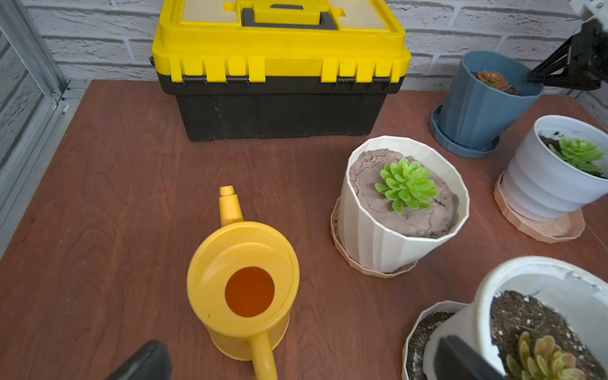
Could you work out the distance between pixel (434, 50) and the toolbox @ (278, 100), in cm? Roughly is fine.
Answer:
Looks like 41 centimetres.
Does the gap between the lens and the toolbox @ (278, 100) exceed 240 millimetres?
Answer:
yes
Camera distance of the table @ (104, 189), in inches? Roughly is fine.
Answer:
It's 16 inches away.
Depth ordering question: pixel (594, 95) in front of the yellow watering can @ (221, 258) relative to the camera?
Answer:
no
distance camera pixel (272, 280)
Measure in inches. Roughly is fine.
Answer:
Estimated at 10 inches.
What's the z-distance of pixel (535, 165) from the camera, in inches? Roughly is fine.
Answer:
Roughly 16 inches.
